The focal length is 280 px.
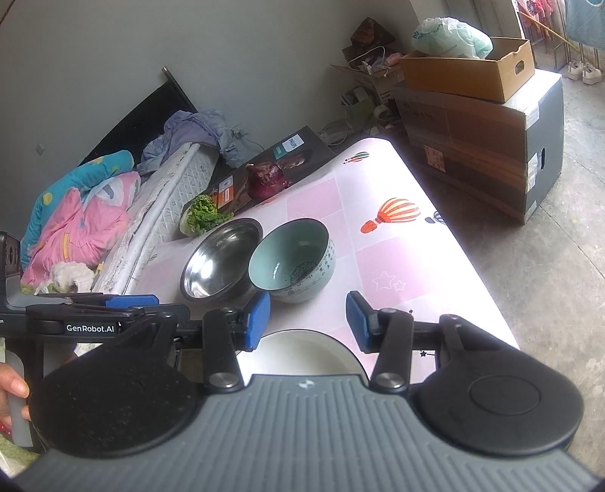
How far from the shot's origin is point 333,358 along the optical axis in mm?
256

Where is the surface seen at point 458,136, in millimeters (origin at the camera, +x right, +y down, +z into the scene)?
(504, -313, 805)

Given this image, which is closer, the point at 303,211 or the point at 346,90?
the point at 303,211

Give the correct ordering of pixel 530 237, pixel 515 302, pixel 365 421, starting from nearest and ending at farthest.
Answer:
pixel 365 421
pixel 515 302
pixel 530 237

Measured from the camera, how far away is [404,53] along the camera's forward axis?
129.1cm

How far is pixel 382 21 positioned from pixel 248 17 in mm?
823

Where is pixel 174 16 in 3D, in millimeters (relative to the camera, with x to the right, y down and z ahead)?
(-847, -1388, 1286)

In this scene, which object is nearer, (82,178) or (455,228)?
(455,228)

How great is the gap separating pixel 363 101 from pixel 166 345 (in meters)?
1.659

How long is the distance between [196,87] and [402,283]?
1878 millimetres

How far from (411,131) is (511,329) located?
2.695ft

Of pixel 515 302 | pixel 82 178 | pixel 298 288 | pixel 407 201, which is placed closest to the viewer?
pixel 298 288

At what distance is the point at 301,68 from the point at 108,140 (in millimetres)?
1512

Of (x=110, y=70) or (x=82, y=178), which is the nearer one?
(x=82, y=178)

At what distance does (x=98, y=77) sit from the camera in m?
1.422

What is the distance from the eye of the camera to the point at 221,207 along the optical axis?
81.7 centimetres

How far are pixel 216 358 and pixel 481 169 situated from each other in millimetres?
982

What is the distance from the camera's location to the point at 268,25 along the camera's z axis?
1428 millimetres

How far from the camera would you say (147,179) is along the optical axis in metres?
1.380

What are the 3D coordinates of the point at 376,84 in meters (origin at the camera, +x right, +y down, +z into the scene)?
(0.390, -0.810, 1.388)

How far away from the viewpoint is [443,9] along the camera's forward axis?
93.1 centimetres

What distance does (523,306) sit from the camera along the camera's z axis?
59.4 centimetres

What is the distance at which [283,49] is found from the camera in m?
1.541
